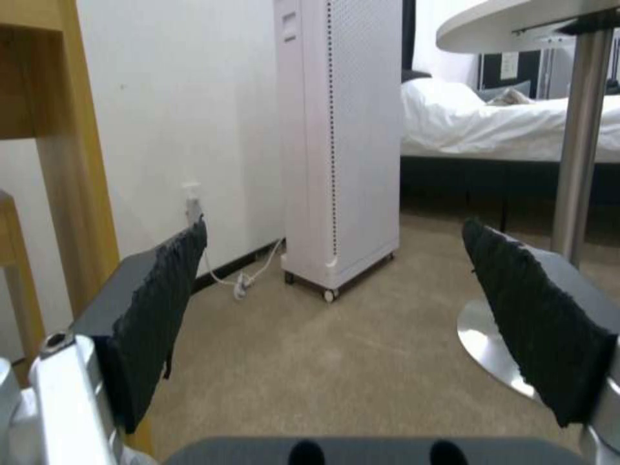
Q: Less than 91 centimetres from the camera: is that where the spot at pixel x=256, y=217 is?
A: no
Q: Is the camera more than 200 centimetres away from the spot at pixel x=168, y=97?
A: no
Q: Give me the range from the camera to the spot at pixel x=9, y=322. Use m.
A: 0.961
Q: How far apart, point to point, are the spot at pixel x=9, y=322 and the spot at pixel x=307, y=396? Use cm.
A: 93.9
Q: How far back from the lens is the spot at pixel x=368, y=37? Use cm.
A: 119.8
